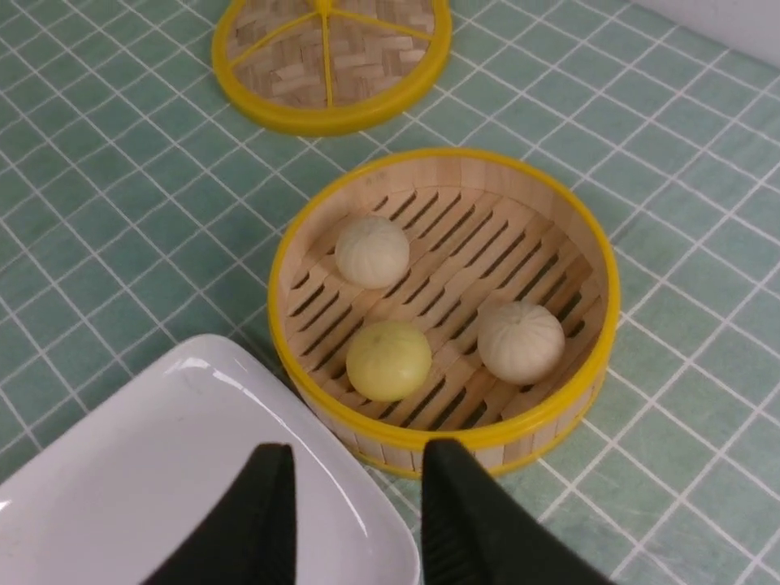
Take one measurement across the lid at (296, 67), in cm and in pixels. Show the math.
Physical size ≈ 21.2 cm
Endpoints: (214, 67), (443, 67)
Apparent size = 443 - 214 = 229 px
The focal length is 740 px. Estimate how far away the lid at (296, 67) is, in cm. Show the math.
Depth = focal length * physical size / apparent size = 740 * 21.2 / 229 = 68.5 cm
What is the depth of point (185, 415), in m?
0.518
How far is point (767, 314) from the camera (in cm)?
49.4
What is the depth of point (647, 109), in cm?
60.4
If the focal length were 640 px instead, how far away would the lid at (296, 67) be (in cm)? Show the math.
Depth = focal length * physical size / apparent size = 640 * 21.2 / 229 = 59.2 cm
